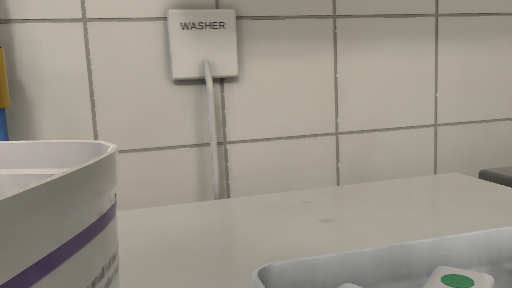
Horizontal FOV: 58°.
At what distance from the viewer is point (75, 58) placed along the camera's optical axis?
51.5 cm

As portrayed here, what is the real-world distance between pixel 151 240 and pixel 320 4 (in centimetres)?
36.4

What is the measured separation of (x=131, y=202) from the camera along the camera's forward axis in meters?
0.551

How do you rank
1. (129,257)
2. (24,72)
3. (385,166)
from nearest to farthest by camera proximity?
(129,257), (24,72), (385,166)

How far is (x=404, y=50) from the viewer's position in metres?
0.621

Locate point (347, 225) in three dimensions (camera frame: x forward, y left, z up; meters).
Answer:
(0.396, -0.078, -0.070)

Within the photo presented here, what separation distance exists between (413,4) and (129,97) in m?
0.387

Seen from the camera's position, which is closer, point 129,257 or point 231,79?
point 129,257

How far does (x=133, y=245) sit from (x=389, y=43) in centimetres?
42.4

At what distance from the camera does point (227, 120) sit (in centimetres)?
56.9

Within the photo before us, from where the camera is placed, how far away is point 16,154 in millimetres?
121

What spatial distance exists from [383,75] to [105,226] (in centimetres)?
57.3

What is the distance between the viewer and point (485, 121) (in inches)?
26.40

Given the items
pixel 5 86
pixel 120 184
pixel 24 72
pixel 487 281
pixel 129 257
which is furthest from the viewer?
pixel 120 184

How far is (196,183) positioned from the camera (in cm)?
56.9

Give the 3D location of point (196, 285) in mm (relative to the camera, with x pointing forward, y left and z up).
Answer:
(294, 38, -90)

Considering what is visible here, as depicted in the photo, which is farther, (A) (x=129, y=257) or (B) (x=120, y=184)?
(B) (x=120, y=184)

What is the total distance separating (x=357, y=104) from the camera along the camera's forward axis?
61.3cm

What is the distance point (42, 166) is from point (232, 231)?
28.6 centimetres

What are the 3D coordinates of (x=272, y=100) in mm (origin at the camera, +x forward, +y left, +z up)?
(581, -21, 54)

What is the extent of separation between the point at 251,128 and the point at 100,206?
491mm

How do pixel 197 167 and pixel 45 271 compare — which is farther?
pixel 197 167

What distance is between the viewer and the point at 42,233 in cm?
6.7
